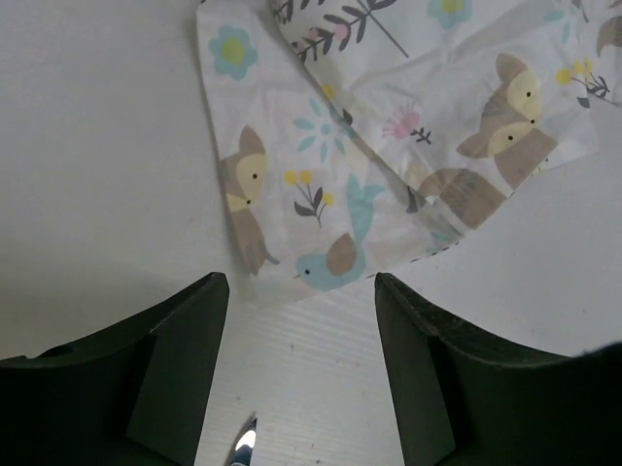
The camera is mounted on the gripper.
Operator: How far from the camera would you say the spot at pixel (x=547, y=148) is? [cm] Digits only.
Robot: 20.4
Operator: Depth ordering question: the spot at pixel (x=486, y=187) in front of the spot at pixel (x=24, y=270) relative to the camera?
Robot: No
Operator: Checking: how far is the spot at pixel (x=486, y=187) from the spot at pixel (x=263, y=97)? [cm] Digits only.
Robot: 13.2
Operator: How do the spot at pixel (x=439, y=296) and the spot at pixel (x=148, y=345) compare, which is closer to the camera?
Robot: spot at pixel (x=148, y=345)
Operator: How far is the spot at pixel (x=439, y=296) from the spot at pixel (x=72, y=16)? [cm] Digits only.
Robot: 25.4
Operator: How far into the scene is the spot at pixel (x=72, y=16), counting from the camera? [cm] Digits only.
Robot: 18.2
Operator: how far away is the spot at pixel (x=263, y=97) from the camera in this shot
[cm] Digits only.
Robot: 20.9
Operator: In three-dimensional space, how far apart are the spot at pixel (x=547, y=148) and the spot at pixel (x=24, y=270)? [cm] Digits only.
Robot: 27.4
